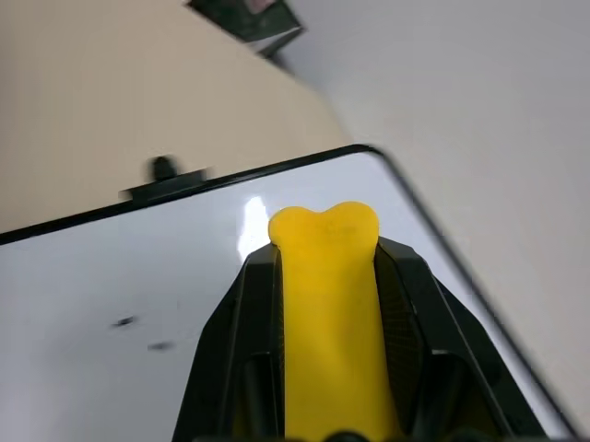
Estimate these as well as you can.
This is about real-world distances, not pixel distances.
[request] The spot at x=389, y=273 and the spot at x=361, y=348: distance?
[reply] About 1.8 cm.
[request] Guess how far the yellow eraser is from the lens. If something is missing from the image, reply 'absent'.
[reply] About 8.6 cm.
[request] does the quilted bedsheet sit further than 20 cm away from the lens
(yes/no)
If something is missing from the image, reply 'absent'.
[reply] absent
